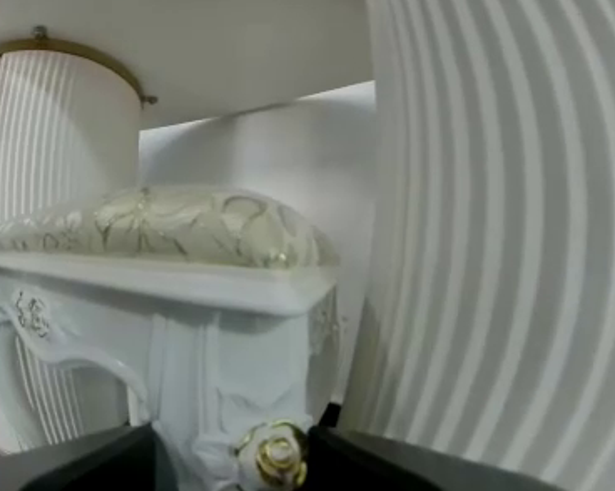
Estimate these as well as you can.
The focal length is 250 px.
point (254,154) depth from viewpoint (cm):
59.4
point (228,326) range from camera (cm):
6.9
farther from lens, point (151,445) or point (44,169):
point (44,169)
